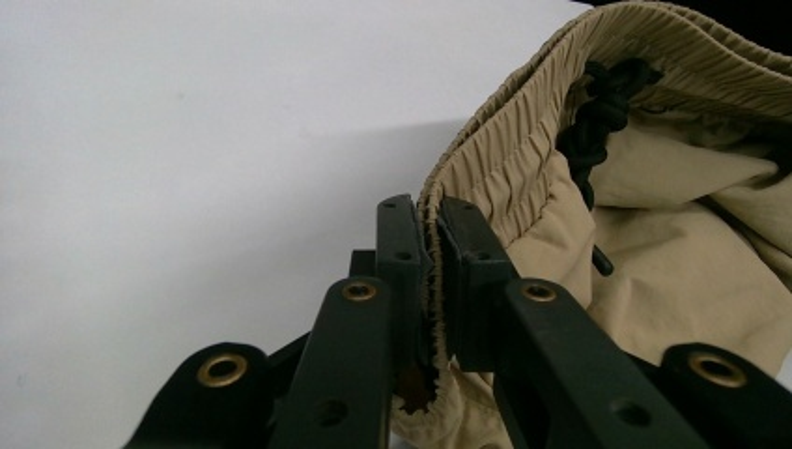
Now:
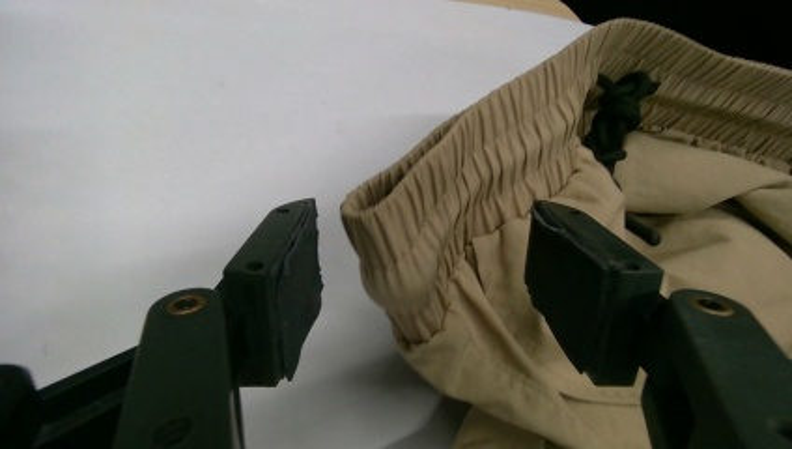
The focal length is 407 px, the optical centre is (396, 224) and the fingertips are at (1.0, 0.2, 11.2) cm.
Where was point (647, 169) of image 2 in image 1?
[627, 166]
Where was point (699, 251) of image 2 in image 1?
[659, 248]
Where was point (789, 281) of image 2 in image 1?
[742, 273]
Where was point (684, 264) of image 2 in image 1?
[645, 265]
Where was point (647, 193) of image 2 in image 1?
[620, 194]
